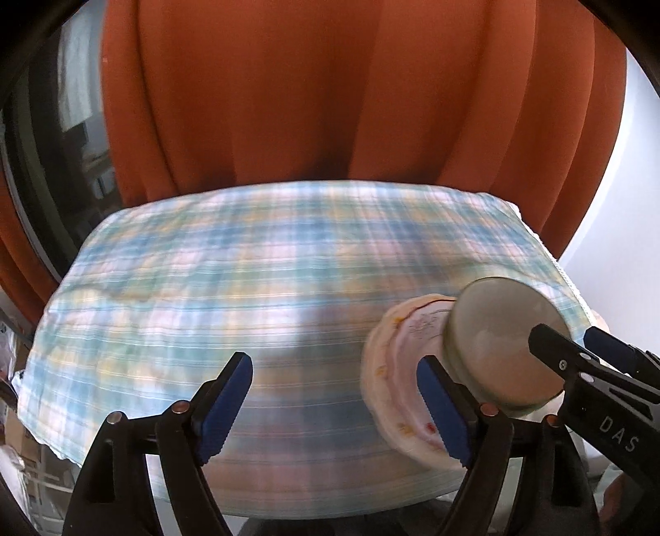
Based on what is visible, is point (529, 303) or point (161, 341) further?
point (161, 341)

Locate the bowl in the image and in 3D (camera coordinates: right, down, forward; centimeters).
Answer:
[499, 346], at (12.2, 4.3, 15.3)

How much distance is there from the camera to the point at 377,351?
243mm

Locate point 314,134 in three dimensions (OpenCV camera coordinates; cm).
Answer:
(-3.8, -32.3, 46.4)

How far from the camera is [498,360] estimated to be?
5.71 inches

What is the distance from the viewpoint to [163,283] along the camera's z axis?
330mm

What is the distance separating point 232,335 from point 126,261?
0.974ft

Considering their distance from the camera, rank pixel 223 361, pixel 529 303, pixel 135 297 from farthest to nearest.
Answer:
pixel 135 297
pixel 223 361
pixel 529 303

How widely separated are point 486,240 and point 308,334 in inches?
16.44

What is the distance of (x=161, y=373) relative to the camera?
24.0 cm

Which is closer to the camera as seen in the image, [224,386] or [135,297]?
[224,386]

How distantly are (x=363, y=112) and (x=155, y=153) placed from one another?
17.89 inches

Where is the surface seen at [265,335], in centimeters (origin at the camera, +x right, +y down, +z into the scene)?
(-8.0, 5.7, 29.1)

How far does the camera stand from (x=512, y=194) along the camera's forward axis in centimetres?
54.8

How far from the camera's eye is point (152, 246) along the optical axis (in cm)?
38.7

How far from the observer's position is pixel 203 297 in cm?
32.1

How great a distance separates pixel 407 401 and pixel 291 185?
19.06 inches

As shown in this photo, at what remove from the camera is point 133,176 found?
17.43 inches
